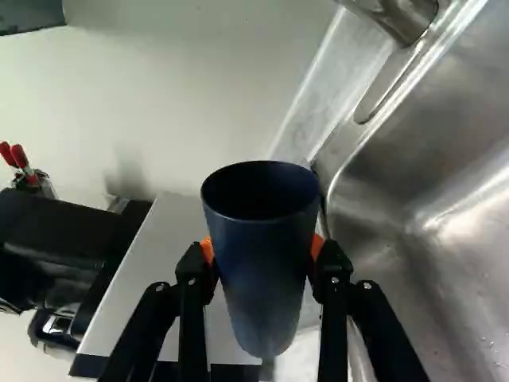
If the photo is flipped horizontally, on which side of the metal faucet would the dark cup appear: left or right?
Right
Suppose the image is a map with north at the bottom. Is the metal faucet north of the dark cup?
No
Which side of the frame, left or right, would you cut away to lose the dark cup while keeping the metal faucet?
Left
